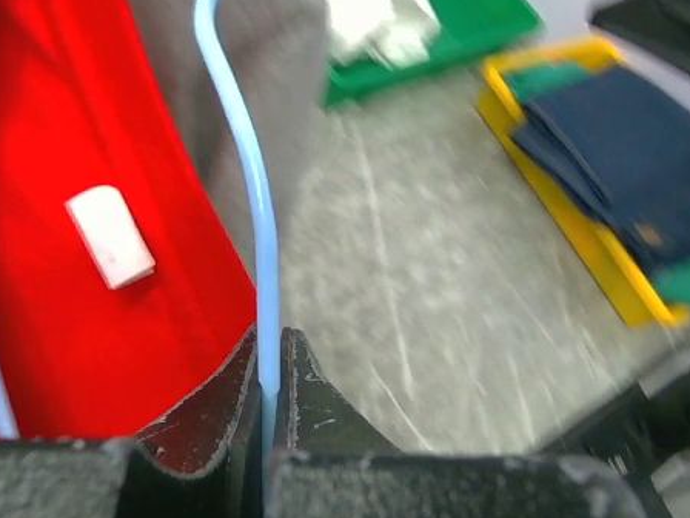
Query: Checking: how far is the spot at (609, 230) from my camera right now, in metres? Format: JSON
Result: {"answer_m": 0.692}
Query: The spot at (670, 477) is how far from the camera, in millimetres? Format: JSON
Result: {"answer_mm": 641}
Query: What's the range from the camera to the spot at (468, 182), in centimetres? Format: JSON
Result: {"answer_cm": 74.1}
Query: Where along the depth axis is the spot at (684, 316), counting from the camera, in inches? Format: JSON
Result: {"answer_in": 26.8}
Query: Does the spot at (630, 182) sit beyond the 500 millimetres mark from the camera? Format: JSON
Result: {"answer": true}
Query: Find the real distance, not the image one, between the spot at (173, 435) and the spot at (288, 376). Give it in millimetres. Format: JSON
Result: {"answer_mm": 30}
